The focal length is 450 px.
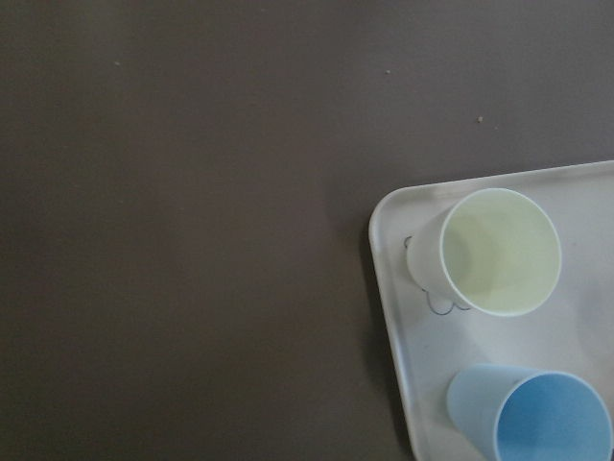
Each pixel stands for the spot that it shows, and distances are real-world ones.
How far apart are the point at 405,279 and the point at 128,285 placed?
204 mm

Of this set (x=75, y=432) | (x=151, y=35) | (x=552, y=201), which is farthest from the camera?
(x=552, y=201)

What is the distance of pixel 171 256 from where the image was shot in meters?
0.321

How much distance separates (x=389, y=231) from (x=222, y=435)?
0.628 feet

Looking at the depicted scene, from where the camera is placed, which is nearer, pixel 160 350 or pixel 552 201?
pixel 160 350

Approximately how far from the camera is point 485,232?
1.084ft

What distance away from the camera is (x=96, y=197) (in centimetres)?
31.8

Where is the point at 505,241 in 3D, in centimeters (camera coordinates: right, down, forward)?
(14.0, 0.6, 31.5)

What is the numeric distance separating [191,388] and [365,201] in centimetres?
18.6

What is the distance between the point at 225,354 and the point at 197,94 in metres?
0.193

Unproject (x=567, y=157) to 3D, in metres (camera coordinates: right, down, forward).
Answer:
(0.218, -0.064, 0.374)

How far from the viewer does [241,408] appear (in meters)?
0.317

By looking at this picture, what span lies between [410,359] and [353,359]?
44mm

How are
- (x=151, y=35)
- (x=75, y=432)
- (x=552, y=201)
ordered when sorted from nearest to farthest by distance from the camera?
(x=75, y=432)
(x=151, y=35)
(x=552, y=201)

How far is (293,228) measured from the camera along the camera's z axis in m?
0.335

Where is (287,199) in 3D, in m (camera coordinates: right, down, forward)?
(-0.015, -0.026, 0.336)

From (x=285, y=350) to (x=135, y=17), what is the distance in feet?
0.889

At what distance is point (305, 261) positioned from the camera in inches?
13.14

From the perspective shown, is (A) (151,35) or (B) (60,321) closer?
(B) (60,321)

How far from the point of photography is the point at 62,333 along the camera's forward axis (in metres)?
0.306

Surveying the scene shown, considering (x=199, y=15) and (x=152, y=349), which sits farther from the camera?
(x=199, y=15)

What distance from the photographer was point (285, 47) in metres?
0.347

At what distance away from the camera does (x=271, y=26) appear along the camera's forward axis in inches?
13.68
